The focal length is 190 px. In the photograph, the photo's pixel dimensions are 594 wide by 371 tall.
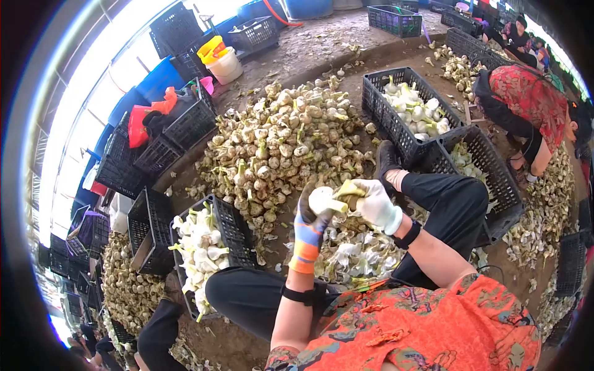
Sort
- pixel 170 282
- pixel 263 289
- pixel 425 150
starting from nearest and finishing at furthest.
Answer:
pixel 263 289 < pixel 425 150 < pixel 170 282

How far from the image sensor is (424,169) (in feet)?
2.38

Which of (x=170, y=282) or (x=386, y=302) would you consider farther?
(x=170, y=282)

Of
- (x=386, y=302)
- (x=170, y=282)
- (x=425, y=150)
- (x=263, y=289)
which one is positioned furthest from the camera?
(x=170, y=282)

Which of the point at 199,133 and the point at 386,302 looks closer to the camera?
the point at 386,302

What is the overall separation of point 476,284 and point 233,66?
1.53m

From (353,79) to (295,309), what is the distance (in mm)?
1227

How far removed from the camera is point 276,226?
0.77 metres

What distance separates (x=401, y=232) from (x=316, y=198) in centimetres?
17.9

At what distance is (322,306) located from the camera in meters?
0.38

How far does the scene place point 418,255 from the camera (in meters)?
0.33

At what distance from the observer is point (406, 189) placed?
62.4cm

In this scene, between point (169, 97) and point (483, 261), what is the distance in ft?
5.93

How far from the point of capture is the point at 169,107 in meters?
0.74

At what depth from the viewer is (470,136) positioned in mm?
616

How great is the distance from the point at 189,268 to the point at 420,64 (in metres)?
1.81

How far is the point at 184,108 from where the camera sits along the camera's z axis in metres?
0.80

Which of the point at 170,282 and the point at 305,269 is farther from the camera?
the point at 170,282

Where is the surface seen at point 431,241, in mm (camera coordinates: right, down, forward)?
(225, 94, 312)

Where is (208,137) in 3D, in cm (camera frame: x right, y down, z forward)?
(-60.8, -31.8, 93.1)

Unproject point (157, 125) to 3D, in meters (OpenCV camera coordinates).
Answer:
(-0.855, -0.369, 0.718)

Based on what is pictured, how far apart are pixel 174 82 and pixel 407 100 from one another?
1.91 metres

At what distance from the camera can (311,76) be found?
1.02 metres
